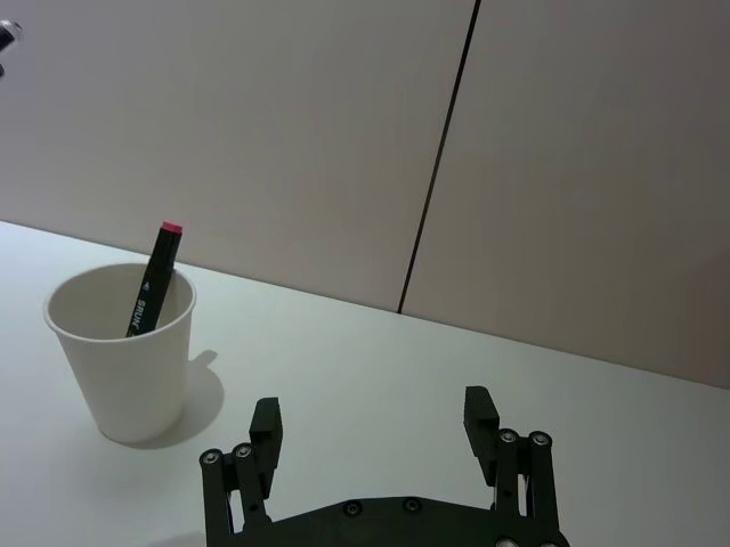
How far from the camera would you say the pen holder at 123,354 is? 27.6 cm, roughly.
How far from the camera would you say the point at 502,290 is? 49.1 cm, roughly.
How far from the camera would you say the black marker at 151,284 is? 31.4 cm, roughly.
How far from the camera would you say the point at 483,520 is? 10.8 cm, roughly.
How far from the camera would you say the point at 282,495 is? 32.9 cm, roughly.
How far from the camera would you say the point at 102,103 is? 44.9 cm, roughly.
